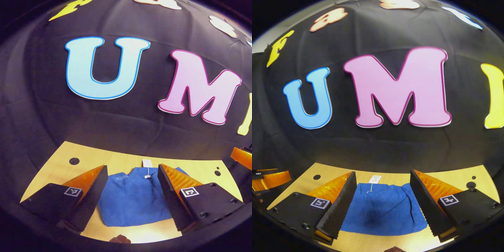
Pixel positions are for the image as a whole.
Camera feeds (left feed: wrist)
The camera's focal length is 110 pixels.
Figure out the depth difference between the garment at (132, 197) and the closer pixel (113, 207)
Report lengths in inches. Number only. 2.4
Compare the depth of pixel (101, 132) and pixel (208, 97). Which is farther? pixel (101, 132)
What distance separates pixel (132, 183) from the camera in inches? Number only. 16.9
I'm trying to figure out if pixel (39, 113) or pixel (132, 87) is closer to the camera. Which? pixel (132, 87)
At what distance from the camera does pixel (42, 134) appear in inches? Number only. 24.8
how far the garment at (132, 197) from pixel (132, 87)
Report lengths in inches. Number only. 19.4
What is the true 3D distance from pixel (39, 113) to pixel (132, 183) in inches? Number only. 27.3
